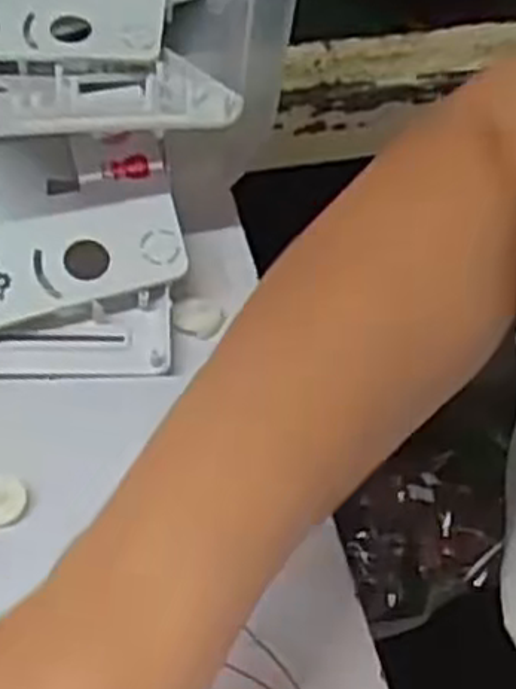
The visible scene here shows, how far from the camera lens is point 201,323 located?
475mm

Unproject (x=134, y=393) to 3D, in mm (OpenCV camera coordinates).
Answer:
(-57, 23, 455)

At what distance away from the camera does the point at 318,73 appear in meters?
0.583

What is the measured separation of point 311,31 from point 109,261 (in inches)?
8.68

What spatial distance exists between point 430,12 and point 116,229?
13.29 inches

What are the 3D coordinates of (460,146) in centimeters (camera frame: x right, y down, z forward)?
(6.5, -6.2, 34.5)

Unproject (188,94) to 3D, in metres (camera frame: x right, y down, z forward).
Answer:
(-0.034, -0.114, 0.492)

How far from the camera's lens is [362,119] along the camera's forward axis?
0.594 meters

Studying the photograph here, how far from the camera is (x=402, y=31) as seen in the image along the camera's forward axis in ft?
2.025

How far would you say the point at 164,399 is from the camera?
1.494 ft

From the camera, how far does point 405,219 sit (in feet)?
1.123

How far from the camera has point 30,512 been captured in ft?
1.323

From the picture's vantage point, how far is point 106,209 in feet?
1.558

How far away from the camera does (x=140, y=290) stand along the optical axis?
46.4cm

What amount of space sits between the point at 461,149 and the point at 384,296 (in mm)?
52
